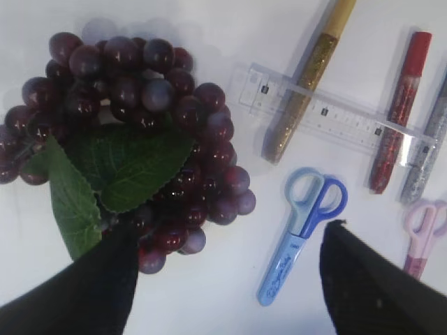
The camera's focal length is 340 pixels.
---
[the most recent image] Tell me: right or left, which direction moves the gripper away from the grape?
Right.
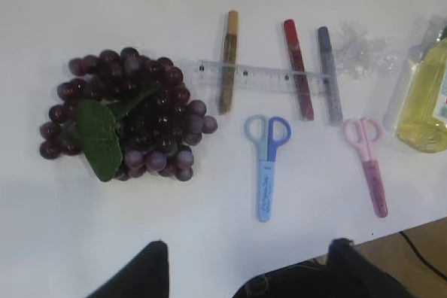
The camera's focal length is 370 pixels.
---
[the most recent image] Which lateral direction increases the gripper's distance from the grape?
Right.
